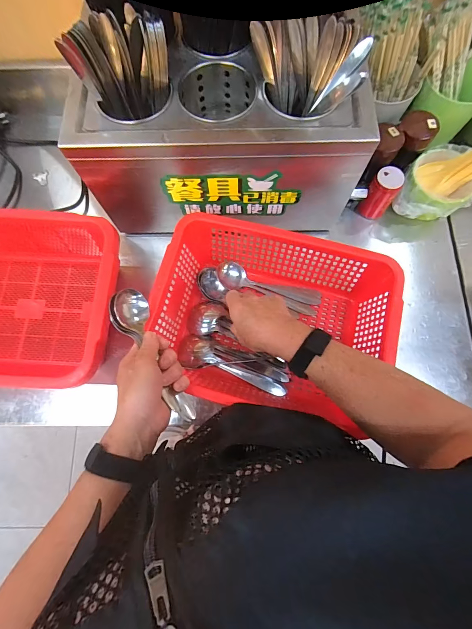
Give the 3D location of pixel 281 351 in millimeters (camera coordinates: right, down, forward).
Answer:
(57, 46, 393)

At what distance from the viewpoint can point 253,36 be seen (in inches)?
14.72

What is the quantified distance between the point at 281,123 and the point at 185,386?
0.354m

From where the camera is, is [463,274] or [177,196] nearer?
[177,196]

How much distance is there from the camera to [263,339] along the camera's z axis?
409 mm

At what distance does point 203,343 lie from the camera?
0.521 meters

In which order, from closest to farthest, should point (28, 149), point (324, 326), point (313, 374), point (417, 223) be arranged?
point (313, 374) < point (324, 326) < point (417, 223) < point (28, 149)

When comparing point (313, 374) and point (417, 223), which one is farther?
point (417, 223)

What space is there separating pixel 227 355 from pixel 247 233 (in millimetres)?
198

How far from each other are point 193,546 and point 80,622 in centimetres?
6.4

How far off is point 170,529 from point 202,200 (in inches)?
16.88

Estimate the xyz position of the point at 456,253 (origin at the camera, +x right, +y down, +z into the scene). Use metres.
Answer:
(0.401, -0.110, 0.570)

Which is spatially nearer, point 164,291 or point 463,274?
point 164,291

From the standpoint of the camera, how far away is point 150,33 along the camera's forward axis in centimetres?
37.1

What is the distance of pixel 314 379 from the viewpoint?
378 millimetres

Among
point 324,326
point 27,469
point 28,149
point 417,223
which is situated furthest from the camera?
point 27,469

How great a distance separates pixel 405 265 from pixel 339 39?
36.4cm

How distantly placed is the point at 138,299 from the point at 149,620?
12.48 inches

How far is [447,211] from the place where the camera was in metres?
0.538

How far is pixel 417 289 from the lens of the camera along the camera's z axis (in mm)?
561

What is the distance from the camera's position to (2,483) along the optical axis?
3.903 ft

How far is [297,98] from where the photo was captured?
1.454 feet

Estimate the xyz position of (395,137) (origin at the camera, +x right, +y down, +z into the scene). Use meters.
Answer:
(0.263, -0.292, 0.518)
